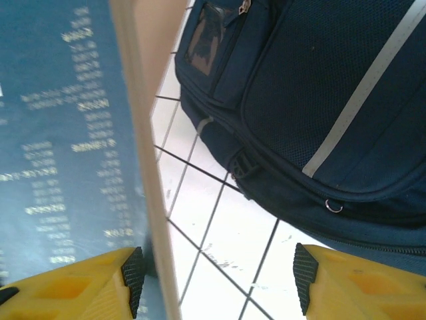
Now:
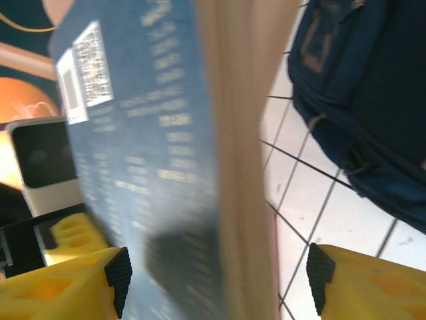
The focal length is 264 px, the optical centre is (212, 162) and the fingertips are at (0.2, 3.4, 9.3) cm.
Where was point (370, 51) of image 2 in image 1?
[255, 57]
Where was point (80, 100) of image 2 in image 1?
out of view
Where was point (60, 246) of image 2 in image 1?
out of view
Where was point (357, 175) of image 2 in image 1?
[244, 179]
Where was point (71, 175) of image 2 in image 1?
out of view
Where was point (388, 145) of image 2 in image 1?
[273, 149]
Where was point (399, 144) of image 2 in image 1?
[283, 149]
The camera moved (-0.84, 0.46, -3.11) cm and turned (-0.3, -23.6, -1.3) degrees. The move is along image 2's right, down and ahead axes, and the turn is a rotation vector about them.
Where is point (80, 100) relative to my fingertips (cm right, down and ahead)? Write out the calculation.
Match in image 1: out of view, so can't triangulate
Estimated depth ≈ 12.1 cm
Right of the camera = (x - centre x) · depth / focal length = (80 - 212) · 12.1 / 264 = -6.0 cm
Down from the camera = (y - centre y) · depth / focal length = (100 - 162) · 12.1 / 264 = -2.8 cm
From the fingertips = (right, down, depth) - fingertips = (-6.0, -2.8, 12.1) - (0.2, 3.4, 9.3) = (-6.2, -6.2, 2.8) cm
Would the fingertips close on that exact spot? no
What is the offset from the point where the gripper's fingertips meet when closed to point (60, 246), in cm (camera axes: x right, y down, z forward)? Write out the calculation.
Match in image 1: out of view, so can't triangulate
Estimated depth ≈ 13.0 cm
Right of the camera = (x - centre x) · depth / focal length = (60 - 212) · 13.0 / 264 = -7.5 cm
Down from the camera = (y - centre y) · depth / focal length = (246 - 162) · 13.0 / 264 = 4.1 cm
From the fingertips = (right, down, depth) - fingertips = (-7.5, 4.1, 13.0) - (0.2, 3.4, 9.3) = (-7.7, 0.7, 3.7) cm
Would the fingertips close on that exact spot? no
